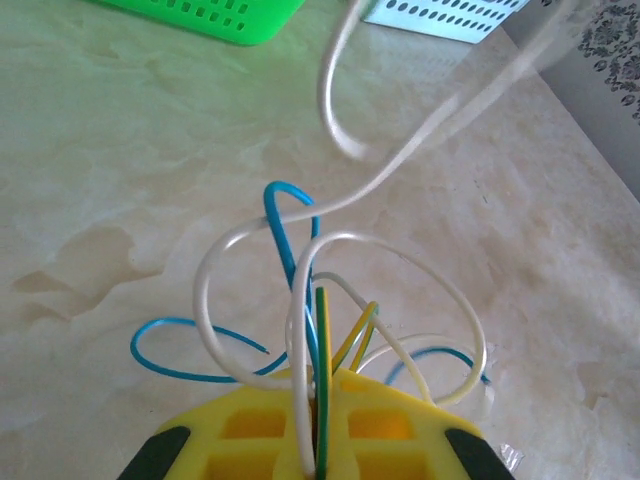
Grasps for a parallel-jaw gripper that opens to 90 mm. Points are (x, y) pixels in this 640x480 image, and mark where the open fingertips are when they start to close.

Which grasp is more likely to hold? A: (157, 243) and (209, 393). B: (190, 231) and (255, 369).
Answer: B

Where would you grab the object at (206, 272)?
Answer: [[215, 217], [215, 394]]

